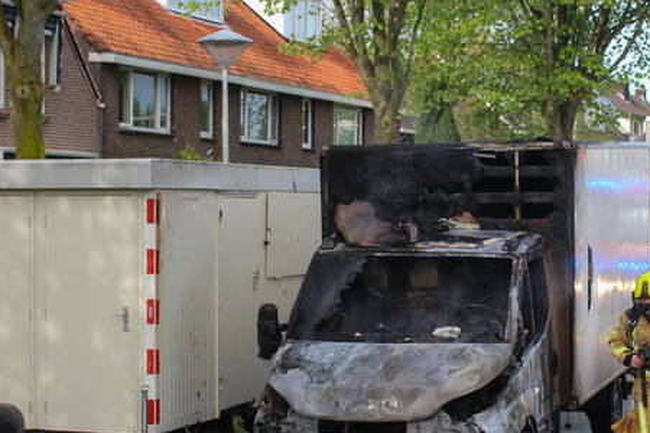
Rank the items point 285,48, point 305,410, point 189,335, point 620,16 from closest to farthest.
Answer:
point 305,410 → point 189,335 → point 285,48 → point 620,16

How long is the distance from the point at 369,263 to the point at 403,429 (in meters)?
2.06

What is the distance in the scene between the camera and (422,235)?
11.1 m

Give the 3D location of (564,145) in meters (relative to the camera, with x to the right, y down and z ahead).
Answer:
(1.96, -0.59, 10.95)

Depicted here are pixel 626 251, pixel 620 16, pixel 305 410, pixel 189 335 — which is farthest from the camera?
pixel 620 16

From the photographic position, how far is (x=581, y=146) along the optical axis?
1127cm

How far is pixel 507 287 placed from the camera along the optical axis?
408 inches

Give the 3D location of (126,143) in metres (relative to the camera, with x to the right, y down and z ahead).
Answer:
(-4.51, -1.66, 31.58)

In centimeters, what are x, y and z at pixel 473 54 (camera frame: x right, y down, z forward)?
(357, -391, 3243)

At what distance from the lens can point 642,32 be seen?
107ft

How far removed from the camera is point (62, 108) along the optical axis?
2942 centimetres

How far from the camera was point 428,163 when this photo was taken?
37.2 ft

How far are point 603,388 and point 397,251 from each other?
3.21 meters

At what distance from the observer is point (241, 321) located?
12.0 metres

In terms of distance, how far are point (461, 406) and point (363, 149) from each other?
282 cm

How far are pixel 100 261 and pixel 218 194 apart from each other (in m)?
1.33

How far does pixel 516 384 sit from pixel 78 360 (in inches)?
137

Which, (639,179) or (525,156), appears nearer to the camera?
(525,156)

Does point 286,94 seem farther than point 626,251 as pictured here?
Yes

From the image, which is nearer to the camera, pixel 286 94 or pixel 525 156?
pixel 525 156

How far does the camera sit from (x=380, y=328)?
415 inches

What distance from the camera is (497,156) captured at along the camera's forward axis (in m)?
11.2

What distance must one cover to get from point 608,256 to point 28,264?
5.22m
